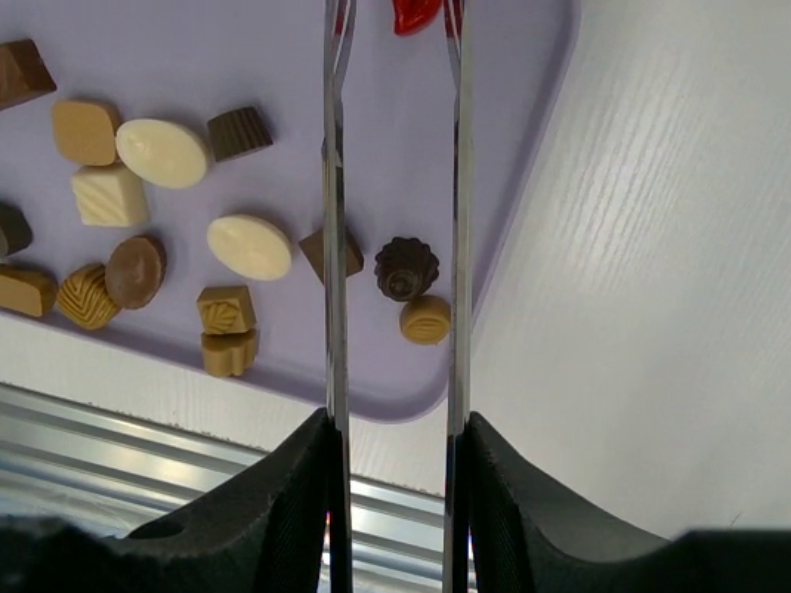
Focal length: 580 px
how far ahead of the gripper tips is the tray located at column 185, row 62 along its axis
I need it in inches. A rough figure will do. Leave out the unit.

6

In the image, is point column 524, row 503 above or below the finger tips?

Below

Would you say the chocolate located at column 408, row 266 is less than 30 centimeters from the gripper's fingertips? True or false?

True

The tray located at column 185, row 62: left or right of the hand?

left

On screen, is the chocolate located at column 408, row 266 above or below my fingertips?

Above

